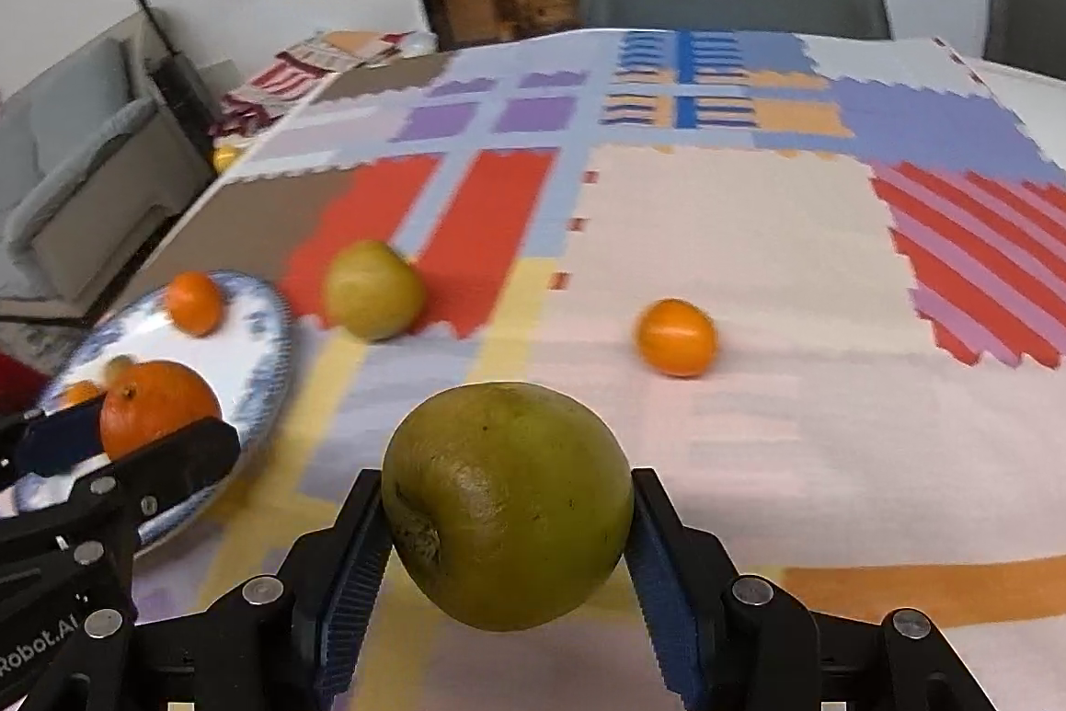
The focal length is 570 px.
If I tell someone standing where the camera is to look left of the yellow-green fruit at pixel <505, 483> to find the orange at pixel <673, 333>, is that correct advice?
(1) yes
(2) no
(2)
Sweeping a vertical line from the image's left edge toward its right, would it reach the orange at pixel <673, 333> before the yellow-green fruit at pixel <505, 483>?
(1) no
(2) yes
(1)
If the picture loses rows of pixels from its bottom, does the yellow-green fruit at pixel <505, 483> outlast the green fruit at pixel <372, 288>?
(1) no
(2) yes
(1)
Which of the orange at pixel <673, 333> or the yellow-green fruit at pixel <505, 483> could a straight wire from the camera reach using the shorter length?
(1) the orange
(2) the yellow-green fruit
(2)
